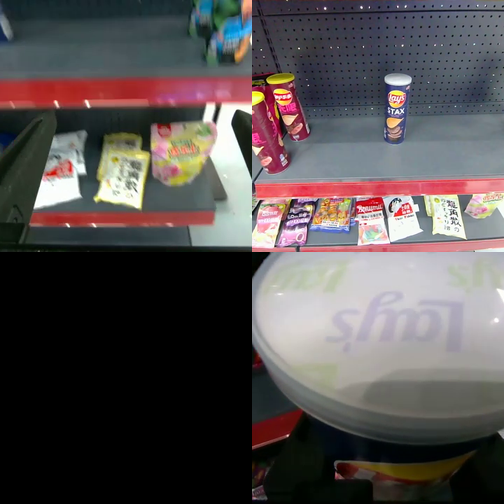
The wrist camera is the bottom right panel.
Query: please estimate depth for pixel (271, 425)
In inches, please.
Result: Around 14.1 in.
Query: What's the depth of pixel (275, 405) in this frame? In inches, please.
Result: Around 15.1 in.
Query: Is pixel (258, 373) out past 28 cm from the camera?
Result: Yes.
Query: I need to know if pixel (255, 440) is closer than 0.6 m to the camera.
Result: Yes.
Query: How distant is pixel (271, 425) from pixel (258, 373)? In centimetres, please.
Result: Around 17.0 cm.
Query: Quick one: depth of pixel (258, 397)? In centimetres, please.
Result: Around 41.1 cm.
